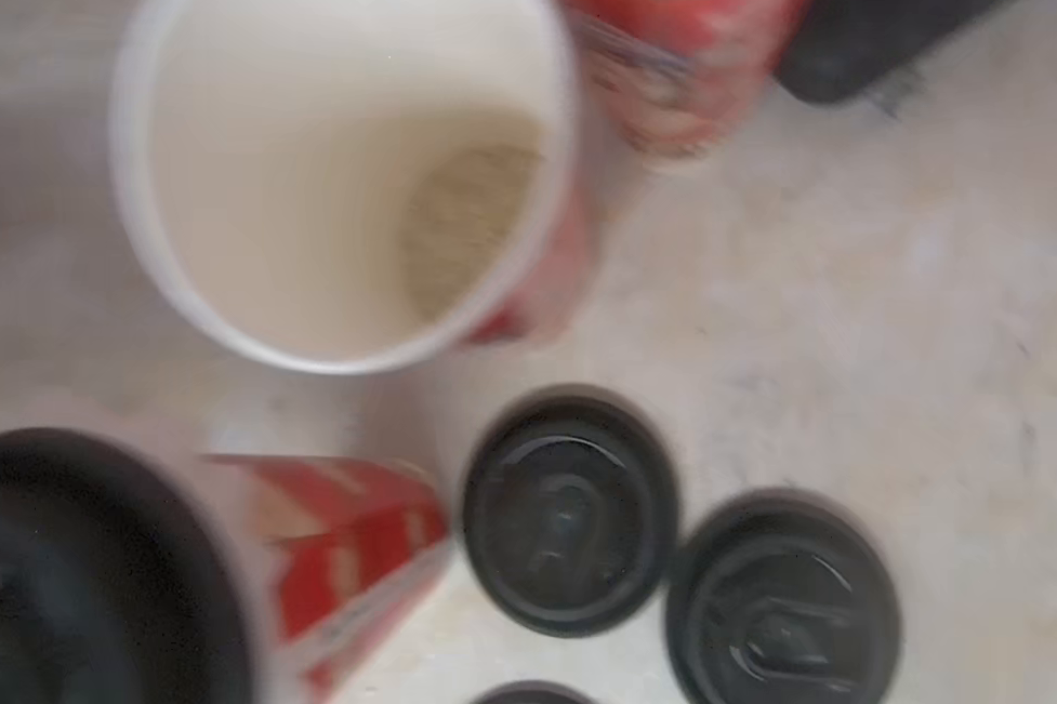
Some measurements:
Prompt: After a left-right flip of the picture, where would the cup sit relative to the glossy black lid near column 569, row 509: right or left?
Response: right

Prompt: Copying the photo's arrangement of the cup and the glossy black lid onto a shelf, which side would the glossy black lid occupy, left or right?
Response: right

